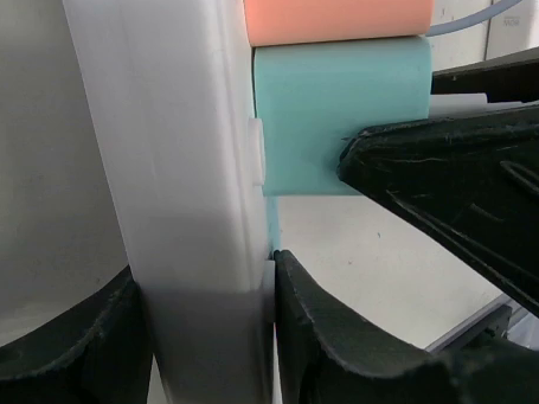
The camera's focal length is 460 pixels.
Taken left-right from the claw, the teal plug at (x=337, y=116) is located 1.2 inches to the right.
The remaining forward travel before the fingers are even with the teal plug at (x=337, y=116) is 0.2 inches.
